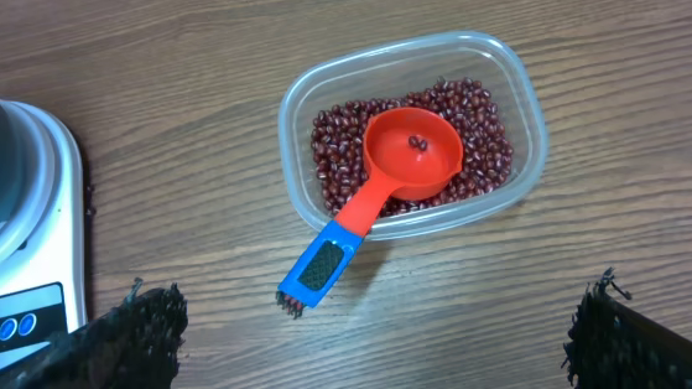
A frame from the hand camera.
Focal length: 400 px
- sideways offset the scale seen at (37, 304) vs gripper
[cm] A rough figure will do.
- 25 cm left
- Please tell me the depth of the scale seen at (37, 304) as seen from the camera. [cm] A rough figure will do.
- roughly 29 cm
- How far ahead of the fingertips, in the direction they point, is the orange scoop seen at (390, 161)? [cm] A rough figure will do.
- roughly 18 cm
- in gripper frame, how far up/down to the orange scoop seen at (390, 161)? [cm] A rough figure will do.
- 4 cm down
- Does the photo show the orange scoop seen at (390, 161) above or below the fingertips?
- above
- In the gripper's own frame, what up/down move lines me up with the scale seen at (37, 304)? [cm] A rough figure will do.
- 14 cm down
